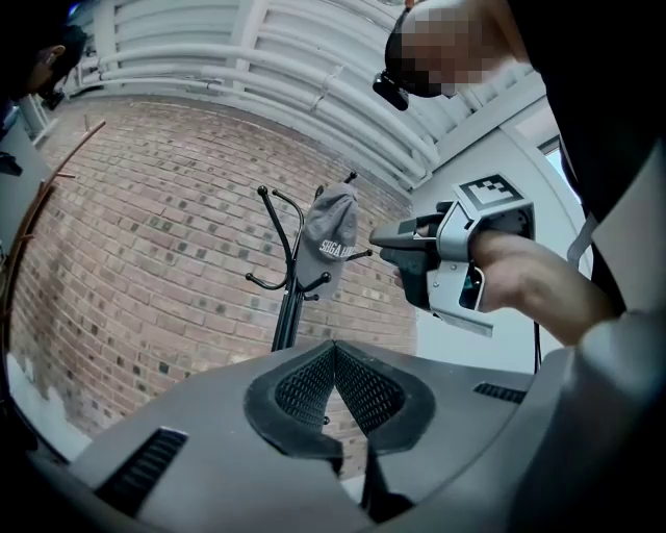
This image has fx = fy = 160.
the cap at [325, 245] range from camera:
32.4 cm.
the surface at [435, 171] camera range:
122.9 cm.
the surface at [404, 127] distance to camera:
79.2 cm.
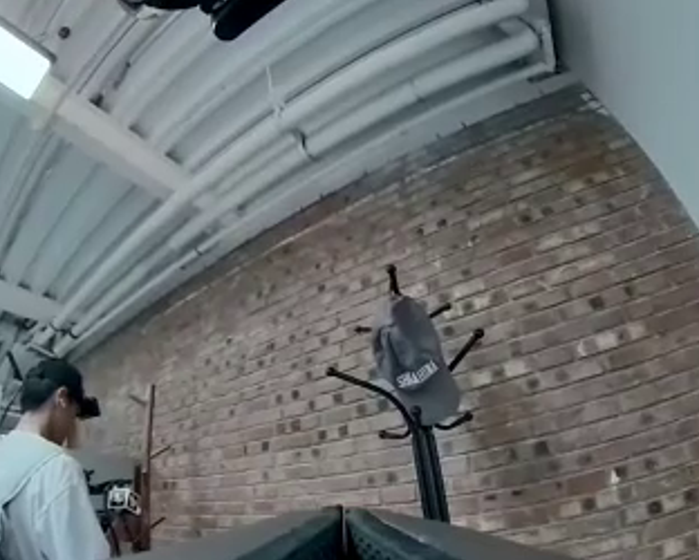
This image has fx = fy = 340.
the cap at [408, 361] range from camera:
62.6 cm.
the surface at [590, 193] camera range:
101.3 cm.
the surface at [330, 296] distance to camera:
135.6 cm.
